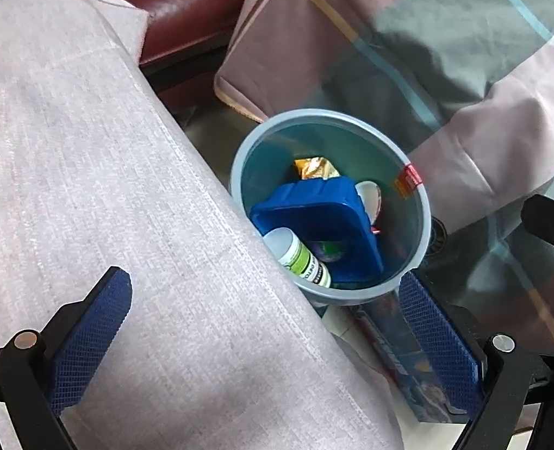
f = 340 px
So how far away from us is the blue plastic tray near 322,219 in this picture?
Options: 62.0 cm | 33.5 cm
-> 33.5 cm
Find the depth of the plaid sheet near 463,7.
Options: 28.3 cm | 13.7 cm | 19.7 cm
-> 28.3 cm
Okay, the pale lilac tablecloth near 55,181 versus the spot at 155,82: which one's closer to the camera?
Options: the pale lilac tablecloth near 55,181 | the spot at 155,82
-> the pale lilac tablecloth near 55,181
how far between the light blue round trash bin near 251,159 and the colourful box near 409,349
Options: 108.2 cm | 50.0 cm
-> 50.0 cm
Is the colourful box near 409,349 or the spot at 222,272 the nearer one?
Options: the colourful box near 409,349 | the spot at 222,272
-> the spot at 222,272
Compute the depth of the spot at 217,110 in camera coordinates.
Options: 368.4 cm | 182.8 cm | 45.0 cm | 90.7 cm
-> 90.7 cm
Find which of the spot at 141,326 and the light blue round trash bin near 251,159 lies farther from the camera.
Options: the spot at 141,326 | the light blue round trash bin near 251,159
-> the light blue round trash bin near 251,159
